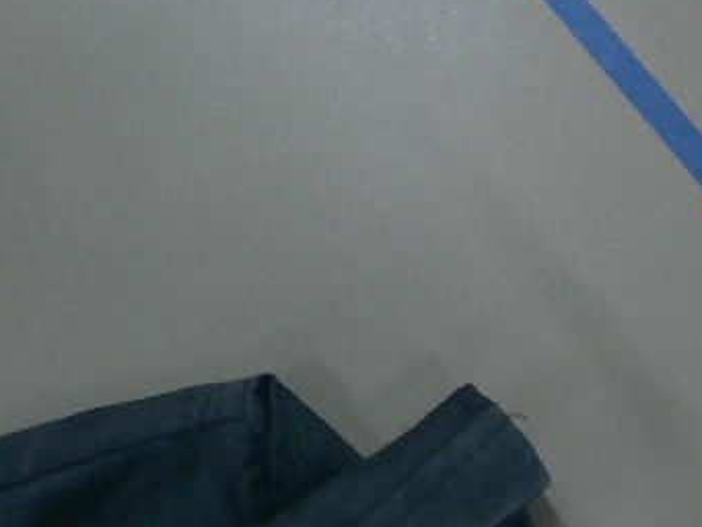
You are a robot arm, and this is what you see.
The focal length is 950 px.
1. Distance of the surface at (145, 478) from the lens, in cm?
28.0 centimetres
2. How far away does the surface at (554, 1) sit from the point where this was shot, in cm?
28.5 centimetres
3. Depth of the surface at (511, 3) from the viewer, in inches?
11.3 inches
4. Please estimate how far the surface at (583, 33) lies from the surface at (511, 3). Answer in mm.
24 millimetres
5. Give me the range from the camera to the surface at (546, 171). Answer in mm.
279 millimetres
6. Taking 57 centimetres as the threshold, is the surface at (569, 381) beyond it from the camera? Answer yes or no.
no
